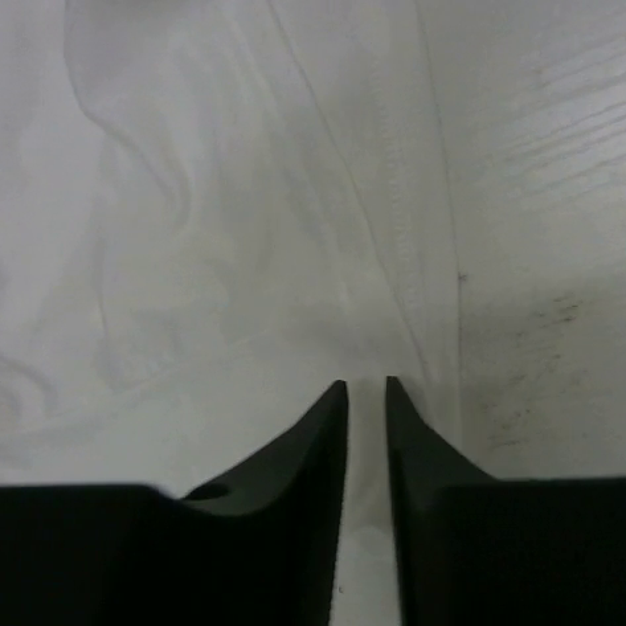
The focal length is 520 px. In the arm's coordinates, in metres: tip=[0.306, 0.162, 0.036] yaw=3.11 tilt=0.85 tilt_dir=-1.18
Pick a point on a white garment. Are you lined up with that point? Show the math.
White garment: pixel (205, 221)
Spot straight below the gripper: (389, 378)
Error right in the image ≈ -0.069 m
Error up in the image ≈ 0.052 m
Image right, in the arm's axes = (cos(yaw), sin(yaw)) = (cos(3.11), sin(3.11)) = (-1.000, 0.032)
Image up, in the arm's axes = (-sin(yaw), cos(yaw)) = (-0.032, -1.000)
Move = error right · image right + error up · image up = -0.069 · (-1.000, 0.032) + 0.052 · (-0.032, -1.000) = (0.067, -0.054) m
New position = tip + move = (0.306, 0.162) + (0.067, -0.054) = (0.373, 0.108) m
Length of the move = √(0.067² + (-0.054)²) = 0.086 m
Lined up (within 0.02 m)? 0.086 ≥ 0.02, so no
